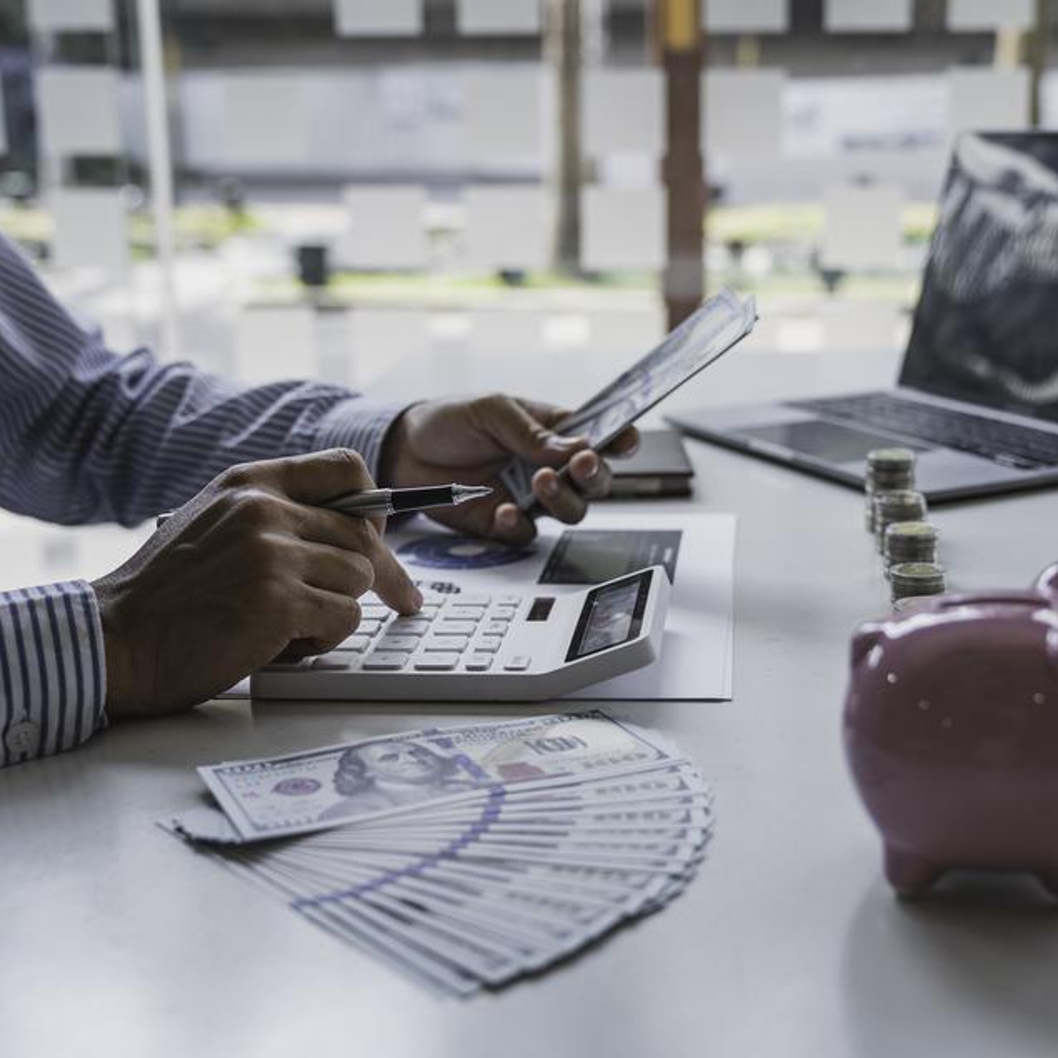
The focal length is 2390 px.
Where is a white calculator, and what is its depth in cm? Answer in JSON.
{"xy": [487, 647], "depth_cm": 93.3}
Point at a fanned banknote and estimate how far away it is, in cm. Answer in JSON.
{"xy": [467, 842], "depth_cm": 78.3}
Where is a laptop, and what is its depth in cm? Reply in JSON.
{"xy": [1045, 319], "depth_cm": 140.6}
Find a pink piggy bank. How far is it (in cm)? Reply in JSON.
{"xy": [1000, 733], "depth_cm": 71.6}
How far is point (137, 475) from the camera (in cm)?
128.3
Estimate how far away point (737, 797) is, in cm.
82.0
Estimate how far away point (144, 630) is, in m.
0.90
